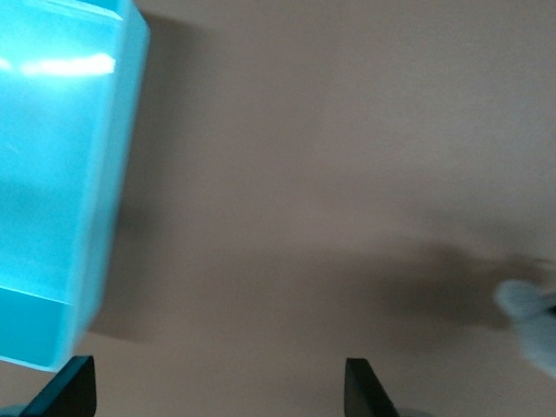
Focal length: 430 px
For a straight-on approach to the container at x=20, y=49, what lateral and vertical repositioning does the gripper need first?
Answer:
left: 203 millimeters, up: 203 millimeters
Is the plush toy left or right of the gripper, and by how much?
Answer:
right: 266 millimeters
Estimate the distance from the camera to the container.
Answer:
approx. 396 millimeters
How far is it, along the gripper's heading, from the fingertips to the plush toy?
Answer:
approx. 184 millimeters
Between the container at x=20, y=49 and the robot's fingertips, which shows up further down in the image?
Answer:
the robot's fingertips
